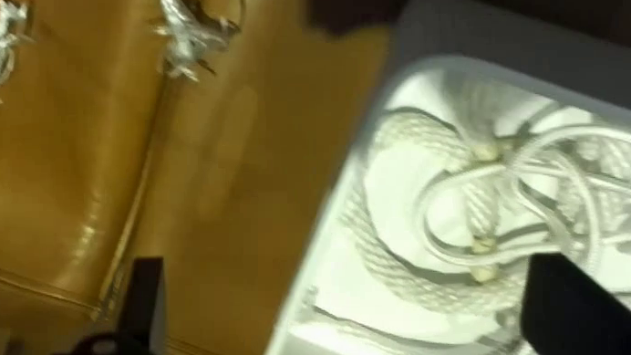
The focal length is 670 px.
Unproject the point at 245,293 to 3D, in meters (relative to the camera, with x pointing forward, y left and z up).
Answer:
(0.466, 0.049, -0.082)

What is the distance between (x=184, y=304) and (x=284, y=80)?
18.0cm

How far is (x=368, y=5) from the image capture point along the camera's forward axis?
0.383m

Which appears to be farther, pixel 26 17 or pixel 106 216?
pixel 106 216

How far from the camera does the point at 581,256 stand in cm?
41.9

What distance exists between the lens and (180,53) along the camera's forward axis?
15.51 inches

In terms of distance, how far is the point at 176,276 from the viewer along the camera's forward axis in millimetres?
463

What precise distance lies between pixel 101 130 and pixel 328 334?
0.212m

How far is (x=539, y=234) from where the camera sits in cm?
42.1

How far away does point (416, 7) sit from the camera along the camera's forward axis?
0.360m

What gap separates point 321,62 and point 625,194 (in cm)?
19.0

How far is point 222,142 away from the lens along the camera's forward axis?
419 millimetres

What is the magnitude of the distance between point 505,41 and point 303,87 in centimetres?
13.5

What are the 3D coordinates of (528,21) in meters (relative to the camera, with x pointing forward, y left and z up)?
(0.369, -0.108, 0.080)

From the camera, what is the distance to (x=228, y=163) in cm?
42.6

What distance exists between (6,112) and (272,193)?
0.596ft

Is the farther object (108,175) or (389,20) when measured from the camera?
(108,175)

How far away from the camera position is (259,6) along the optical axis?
0.383 meters

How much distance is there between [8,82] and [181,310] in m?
0.196

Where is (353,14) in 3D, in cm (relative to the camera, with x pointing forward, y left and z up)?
(38.5, -2.0, 9.1)

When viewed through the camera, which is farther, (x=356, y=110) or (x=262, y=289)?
(x=262, y=289)
